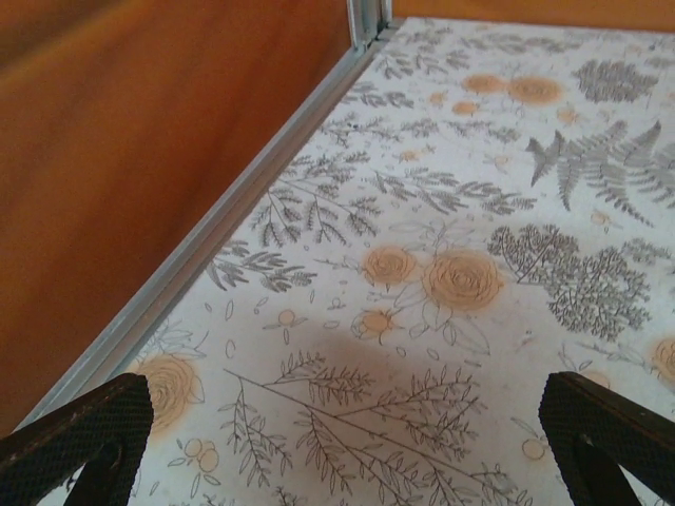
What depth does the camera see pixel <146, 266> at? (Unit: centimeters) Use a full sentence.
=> Pixel <146, 266> appears at a camera distance of 29.9 cm.
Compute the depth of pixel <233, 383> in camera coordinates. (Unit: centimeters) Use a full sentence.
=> The z-distance from the camera to pixel <233, 383> is 20.8 cm.
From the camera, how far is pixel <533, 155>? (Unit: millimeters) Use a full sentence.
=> From the lens, pixel <533, 155> is about 279 mm away.
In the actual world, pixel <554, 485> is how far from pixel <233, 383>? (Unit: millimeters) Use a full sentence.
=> Measured in 3D, the distance from pixel <554, 485> to pixel <233, 383> is 149 mm.
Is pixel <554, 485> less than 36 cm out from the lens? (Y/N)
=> Y.
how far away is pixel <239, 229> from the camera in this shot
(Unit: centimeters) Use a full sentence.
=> Pixel <239, 229> appears at a camera distance of 27.6 cm.
